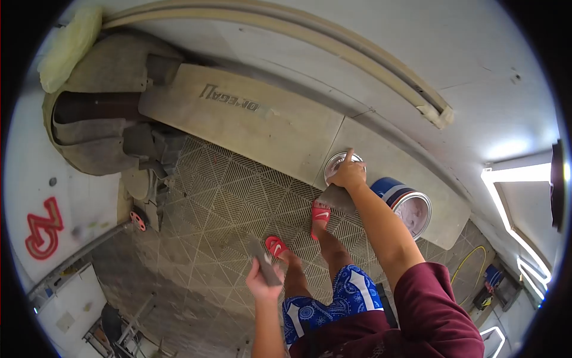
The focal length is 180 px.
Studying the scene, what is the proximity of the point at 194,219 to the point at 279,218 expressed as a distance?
0.657m

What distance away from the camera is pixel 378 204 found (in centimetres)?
35.0

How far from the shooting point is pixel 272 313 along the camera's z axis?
1.242ft

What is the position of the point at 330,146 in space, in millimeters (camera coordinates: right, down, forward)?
(152, -134, 592)

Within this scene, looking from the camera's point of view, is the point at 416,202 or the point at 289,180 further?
the point at 289,180

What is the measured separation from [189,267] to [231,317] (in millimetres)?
736

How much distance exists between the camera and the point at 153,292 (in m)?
1.740

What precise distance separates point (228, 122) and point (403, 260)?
25.25 inches

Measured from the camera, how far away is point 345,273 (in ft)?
1.806

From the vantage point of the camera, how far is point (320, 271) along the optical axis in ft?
3.971

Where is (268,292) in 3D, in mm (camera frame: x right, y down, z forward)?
(-42, 266, 405)

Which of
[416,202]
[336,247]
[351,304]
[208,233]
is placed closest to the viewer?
[351,304]

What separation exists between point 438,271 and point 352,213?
0.964ft

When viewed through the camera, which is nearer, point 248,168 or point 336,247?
point 336,247

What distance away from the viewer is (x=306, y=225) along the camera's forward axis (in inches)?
44.75

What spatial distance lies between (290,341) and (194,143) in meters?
1.210

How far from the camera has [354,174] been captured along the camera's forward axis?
457 millimetres

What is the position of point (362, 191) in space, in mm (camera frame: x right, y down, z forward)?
(177, 12, 392)

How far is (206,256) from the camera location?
1312mm

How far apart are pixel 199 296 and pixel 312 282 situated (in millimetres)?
1220

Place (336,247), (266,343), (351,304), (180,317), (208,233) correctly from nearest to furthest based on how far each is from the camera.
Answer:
(266,343), (351,304), (336,247), (208,233), (180,317)

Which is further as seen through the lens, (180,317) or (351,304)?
(180,317)

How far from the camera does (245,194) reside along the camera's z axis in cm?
114.0
